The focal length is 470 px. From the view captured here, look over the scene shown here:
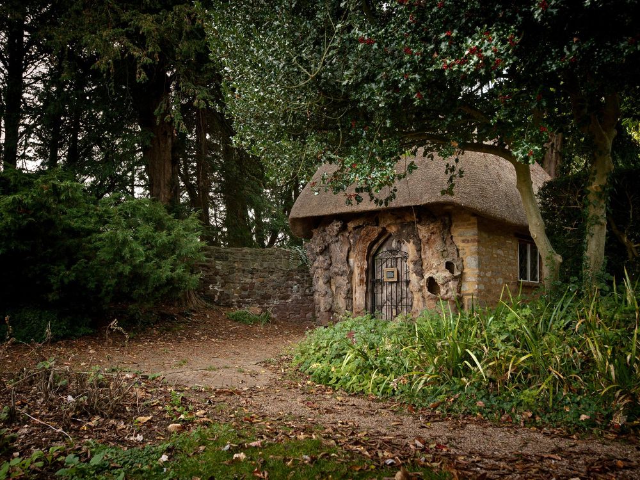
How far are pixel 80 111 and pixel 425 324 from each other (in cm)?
927

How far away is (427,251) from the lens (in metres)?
9.75

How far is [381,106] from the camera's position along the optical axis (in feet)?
16.9

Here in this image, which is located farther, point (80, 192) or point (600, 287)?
point (80, 192)

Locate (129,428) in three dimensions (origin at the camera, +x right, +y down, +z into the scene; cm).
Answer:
(-137, 136, 336)

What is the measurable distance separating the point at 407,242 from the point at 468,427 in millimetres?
6372

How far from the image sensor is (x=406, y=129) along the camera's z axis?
6.29m

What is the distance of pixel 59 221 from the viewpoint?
7.17m

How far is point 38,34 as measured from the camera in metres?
9.15

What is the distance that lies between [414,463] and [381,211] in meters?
7.62

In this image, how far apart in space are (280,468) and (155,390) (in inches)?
77.4

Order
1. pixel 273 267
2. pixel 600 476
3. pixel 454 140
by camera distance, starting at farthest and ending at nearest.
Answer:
pixel 273 267 → pixel 454 140 → pixel 600 476

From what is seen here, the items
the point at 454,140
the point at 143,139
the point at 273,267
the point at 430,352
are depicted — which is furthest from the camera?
the point at 273,267

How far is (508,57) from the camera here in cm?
426

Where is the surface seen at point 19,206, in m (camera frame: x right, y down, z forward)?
(-4.38, -0.49, 6.79)

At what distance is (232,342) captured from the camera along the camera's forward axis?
347 inches

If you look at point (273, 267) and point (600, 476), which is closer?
point (600, 476)

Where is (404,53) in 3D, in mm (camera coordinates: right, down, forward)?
(878, -1931, 4820)

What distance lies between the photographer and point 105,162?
10.5 m

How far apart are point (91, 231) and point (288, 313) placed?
5965 millimetres

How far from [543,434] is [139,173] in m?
11.3

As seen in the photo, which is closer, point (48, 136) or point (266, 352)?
point (266, 352)

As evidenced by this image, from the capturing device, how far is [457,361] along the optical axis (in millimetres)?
4664
